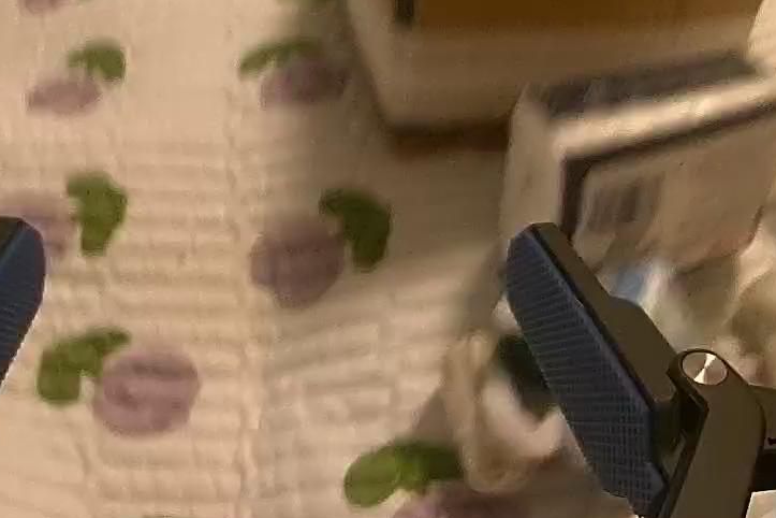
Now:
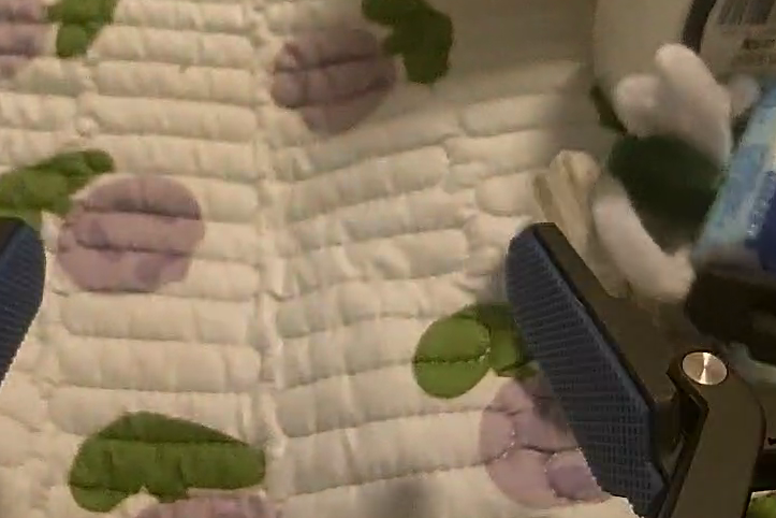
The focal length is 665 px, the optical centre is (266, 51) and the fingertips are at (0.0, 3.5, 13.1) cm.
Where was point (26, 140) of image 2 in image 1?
[64, 321]
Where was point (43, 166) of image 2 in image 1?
[78, 340]
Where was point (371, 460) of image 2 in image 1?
out of view
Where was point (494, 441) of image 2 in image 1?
out of view
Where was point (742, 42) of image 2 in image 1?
[612, 238]
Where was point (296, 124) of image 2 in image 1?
[269, 300]
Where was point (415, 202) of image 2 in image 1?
[354, 367]
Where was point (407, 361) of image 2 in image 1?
[339, 482]
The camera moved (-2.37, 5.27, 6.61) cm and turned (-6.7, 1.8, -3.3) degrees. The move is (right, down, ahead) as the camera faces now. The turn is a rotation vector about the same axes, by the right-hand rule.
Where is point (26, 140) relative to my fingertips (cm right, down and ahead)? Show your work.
In image 1: (64, 321)
Lens distortion: too large to triangulate
Depth ≈ 21.4 cm
Right of the camera ≈ -8.2 cm
Down from the camera ≈ 3.0 cm
From the fingertips = (right, down, depth) − fingertips = (-8.2, 3.0, 21.4) − (0.0, 3.5, 13.1) = (-8.2, -0.5, 8.3) cm
Would the fingertips close on that exact spot? no
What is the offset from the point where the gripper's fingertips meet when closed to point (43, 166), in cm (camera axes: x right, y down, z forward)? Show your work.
In image 1: (78, 340)
Lens distortion: too large to triangulate
Depth ≈ 20.9 cm
Right of the camera ≈ -7.4 cm
Down from the camera ≈ 3.8 cm
From the fingertips = (right, down, depth) − fingertips = (-7.4, 3.8, 20.9) − (0.0, 3.5, 13.1) = (-7.4, 0.3, 7.8) cm
Would the fingertips close on that exact spot? no
